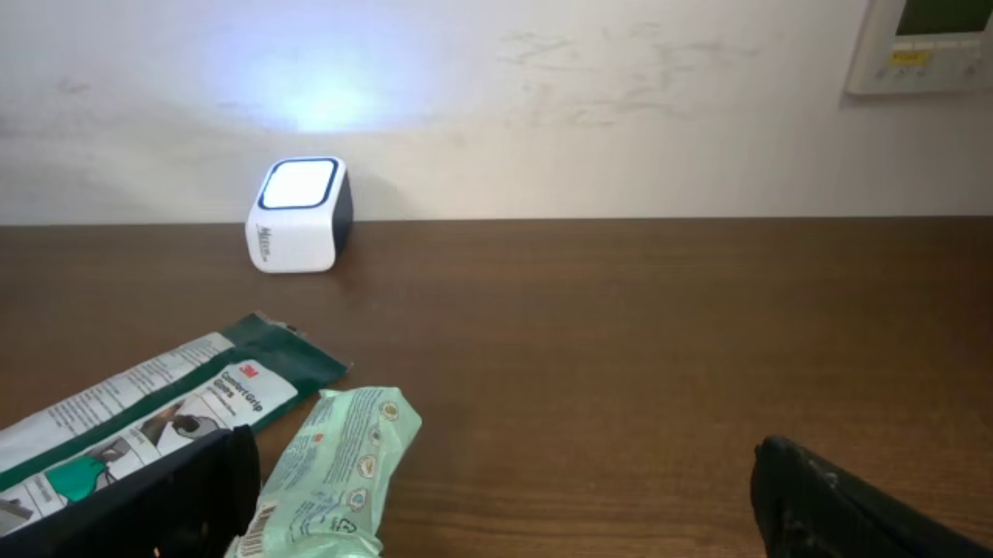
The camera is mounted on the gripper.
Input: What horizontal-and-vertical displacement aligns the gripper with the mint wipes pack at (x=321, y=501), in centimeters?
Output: 8.3 centimeters to the left and 12.9 centimeters down should do it.
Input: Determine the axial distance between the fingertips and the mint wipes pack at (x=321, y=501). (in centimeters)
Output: About 10.3 centimeters along the axis.
